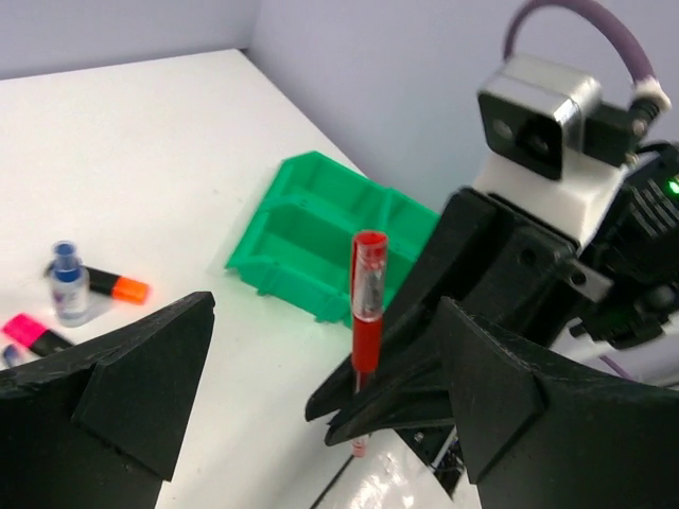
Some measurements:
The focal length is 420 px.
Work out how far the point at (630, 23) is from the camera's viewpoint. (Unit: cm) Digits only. 51.8
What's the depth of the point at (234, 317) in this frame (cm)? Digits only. 53.0
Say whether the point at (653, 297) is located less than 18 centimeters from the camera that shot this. no
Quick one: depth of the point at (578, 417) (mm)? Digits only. 61
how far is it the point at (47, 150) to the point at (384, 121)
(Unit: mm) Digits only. 542
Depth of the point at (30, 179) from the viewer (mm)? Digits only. 514
